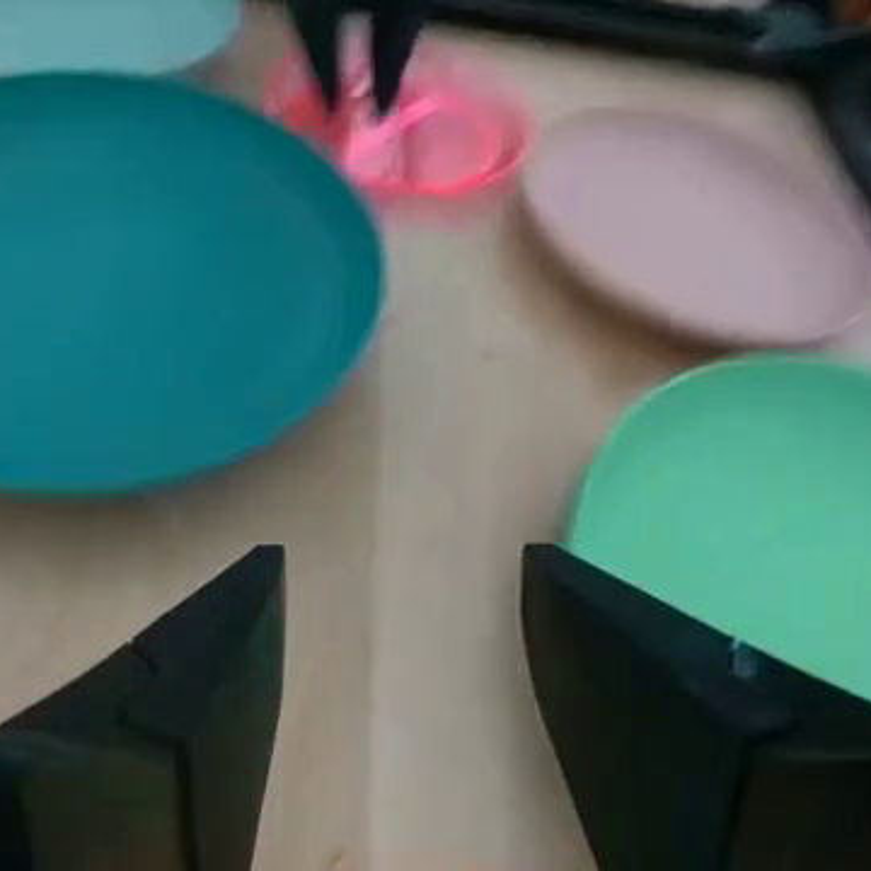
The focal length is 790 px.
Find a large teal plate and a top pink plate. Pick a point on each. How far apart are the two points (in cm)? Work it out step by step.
Large teal plate: at (66, 257), depth ~ 36.7 cm
Top pink plate: at (690, 228), depth ~ 44.9 cm
Gap in the image plane ~ 33.3 cm
Depth gap = 44.9 - 36.7 = 8.2 cm
Distance = sqrt(gap in the image plane**2 + depth gap**2) = sqrt(33.3**2 + 8.2**2) = 34.3 cm
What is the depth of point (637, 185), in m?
0.470
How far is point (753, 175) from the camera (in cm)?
49.3
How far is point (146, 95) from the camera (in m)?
0.399
